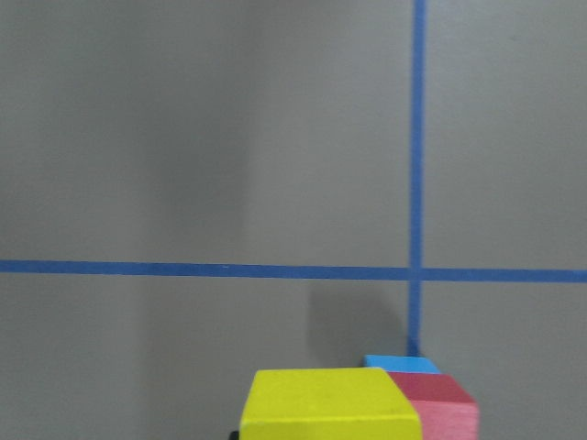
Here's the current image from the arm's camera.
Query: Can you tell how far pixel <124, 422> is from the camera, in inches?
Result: I'd say 13.2 in.
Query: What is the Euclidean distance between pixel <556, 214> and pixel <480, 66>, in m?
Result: Just about 0.128 m.
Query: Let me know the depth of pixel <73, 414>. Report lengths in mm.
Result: Somewhere near 336 mm.
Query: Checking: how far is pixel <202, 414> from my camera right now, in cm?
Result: Pixel <202, 414> sits about 33.3 cm away.
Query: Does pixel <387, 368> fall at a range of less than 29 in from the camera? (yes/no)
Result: Yes.
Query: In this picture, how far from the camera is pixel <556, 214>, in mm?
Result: That's 326 mm.
